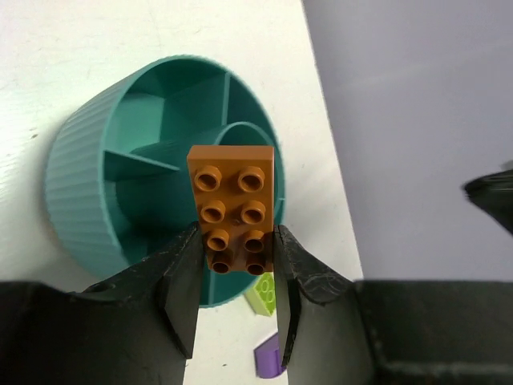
(1) After applying np.flipud to the image, which would appear higher, the small orange plastic brick at pixel (x=232, y=176) or the purple lego at pixel (x=268, y=361)?
Solution: the purple lego
(2) Of the statements the purple lego at pixel (x=268, y=361) is nearer or the small orange plastic brick at pixel (x=232, y=176) is nearer, regarding closeness to the lens, which one holds?
Solution: the small orange plastic brick is nearer
